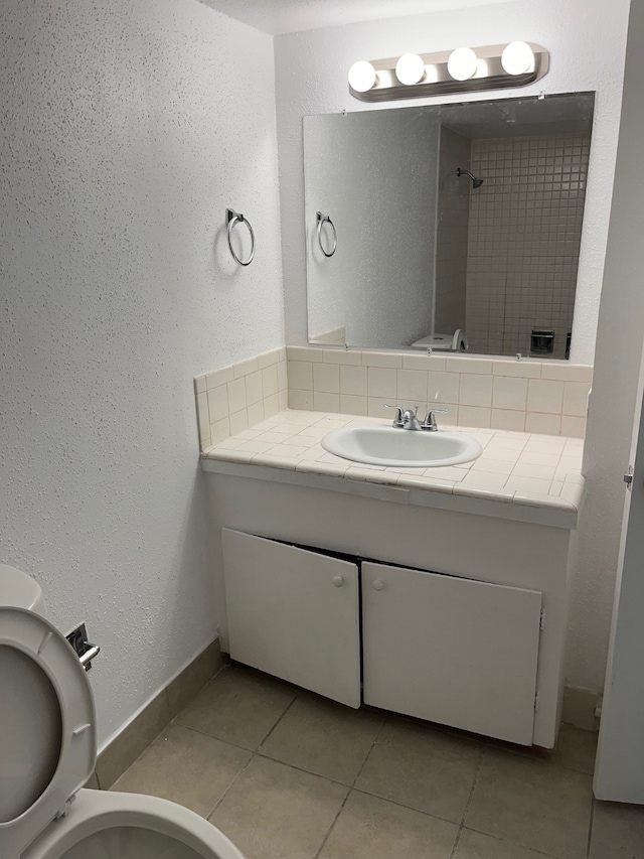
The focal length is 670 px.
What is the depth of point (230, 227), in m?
2.05
